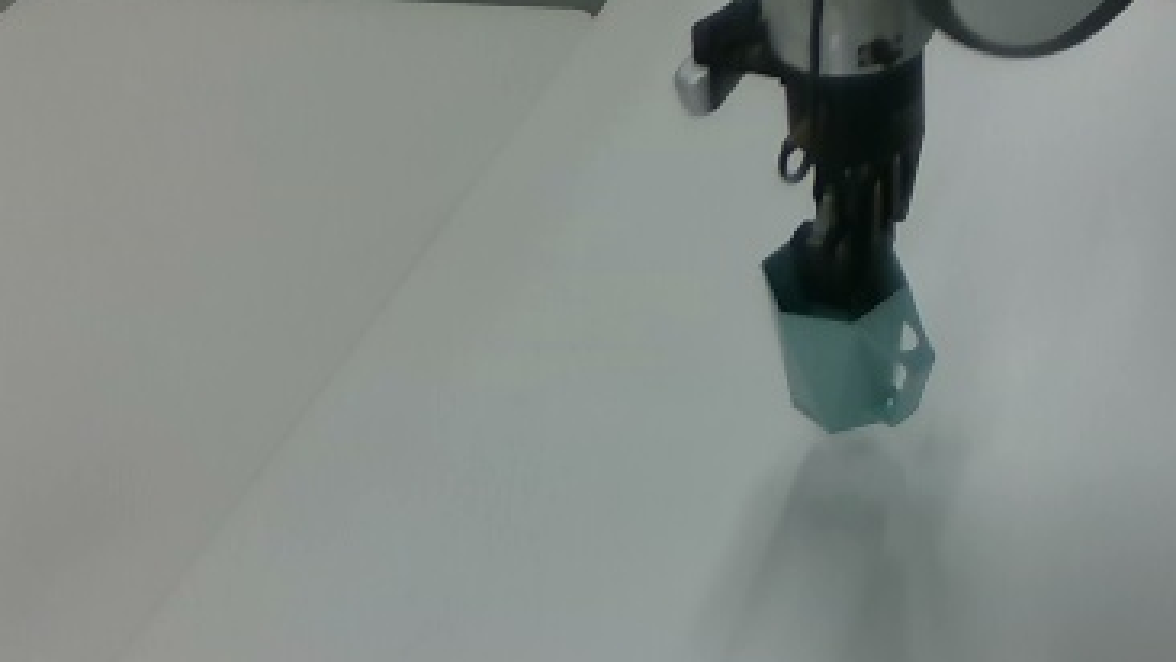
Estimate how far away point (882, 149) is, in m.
1.037
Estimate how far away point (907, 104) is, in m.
1.027
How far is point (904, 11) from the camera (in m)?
0.978
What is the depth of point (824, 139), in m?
1.038
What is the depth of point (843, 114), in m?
1.021
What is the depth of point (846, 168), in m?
1.048
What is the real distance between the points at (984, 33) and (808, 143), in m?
0.186
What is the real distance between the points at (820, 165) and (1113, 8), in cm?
21.9
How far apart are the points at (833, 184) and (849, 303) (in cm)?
10.2
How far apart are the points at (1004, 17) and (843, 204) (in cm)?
21.1
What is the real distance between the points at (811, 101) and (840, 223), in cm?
9.6
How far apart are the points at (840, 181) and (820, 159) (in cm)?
1.6
